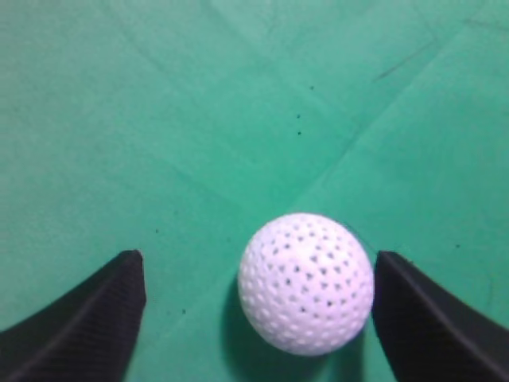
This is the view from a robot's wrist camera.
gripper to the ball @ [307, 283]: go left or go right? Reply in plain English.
Relative to the end effector, the ball @ [307, 283] falls on the right.
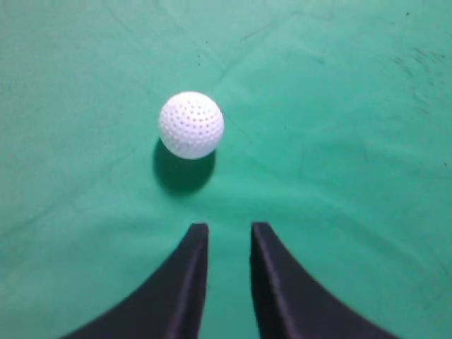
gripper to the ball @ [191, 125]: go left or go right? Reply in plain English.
Relative to the end effector, the ball @ [191, 125] falls on the left.
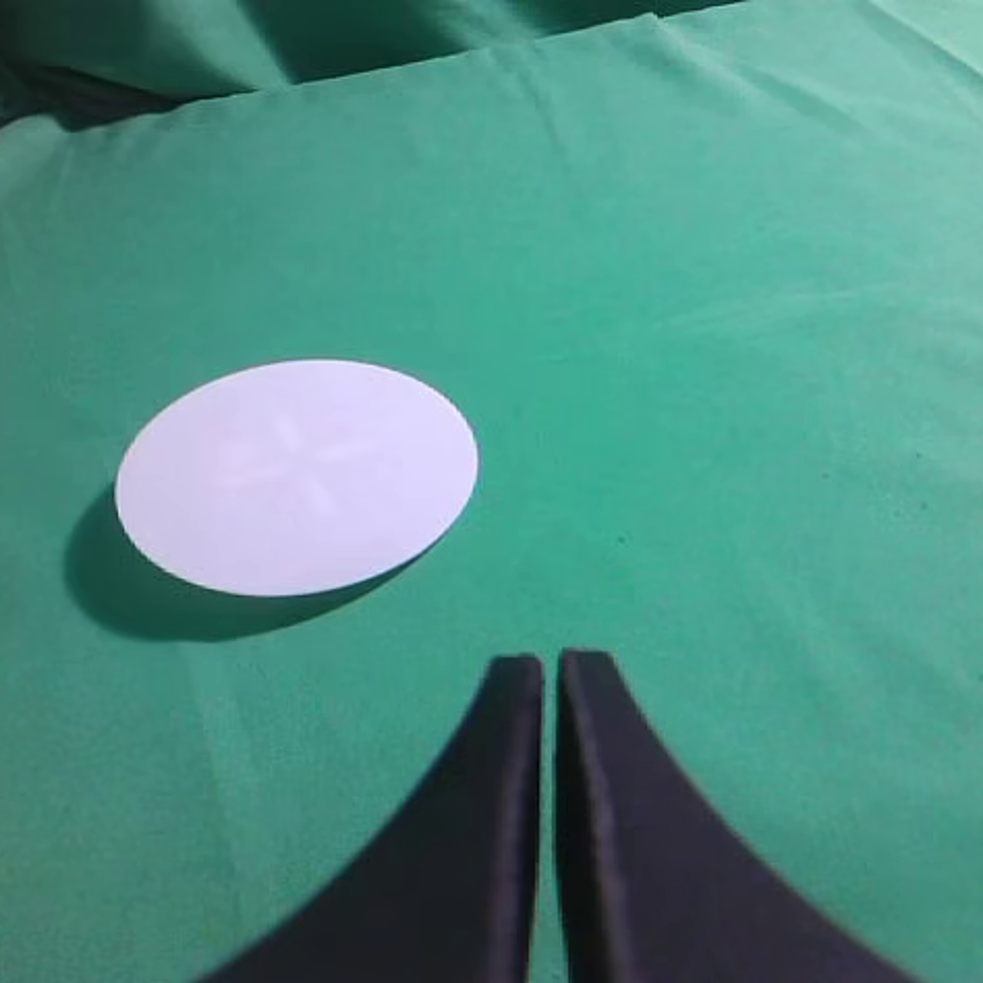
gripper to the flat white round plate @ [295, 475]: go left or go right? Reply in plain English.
Relative to the end effector, the flat white round plate @ [295, 475] falls on the left.
